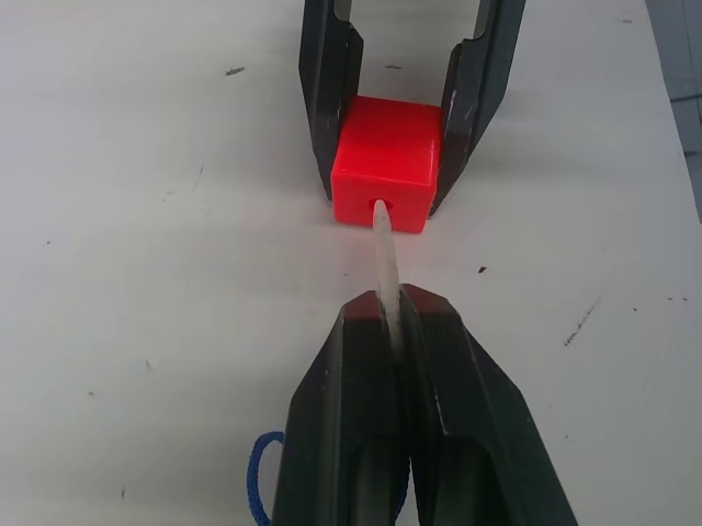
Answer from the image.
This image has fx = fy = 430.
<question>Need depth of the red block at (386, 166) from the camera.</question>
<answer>That's 12.0 cm.</answer>
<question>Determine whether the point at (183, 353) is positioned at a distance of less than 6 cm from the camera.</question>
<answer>no</answer>
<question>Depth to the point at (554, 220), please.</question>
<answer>Depth: 14.0 cm.</answer>
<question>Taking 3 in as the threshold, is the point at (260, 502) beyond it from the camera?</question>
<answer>yes</answer>
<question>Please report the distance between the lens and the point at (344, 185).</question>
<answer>It's 12.3 cm away.</answer>
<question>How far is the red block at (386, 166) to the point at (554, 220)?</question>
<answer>That's roughly 6.2 cm.</answer>
